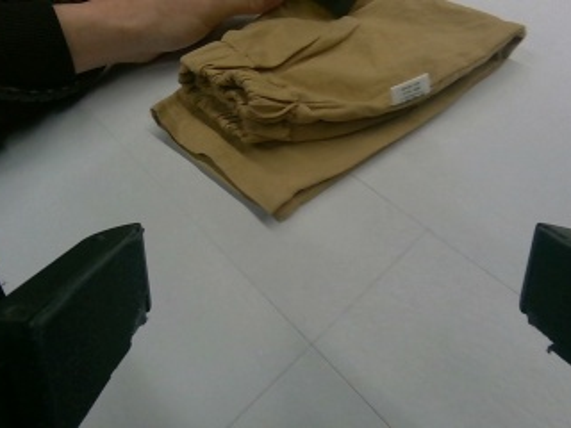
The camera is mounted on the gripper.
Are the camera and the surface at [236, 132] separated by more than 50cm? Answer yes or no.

no

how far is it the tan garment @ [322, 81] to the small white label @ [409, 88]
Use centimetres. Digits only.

6.2

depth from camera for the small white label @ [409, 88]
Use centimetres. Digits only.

23.2

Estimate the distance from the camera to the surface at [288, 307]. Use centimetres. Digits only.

20.5

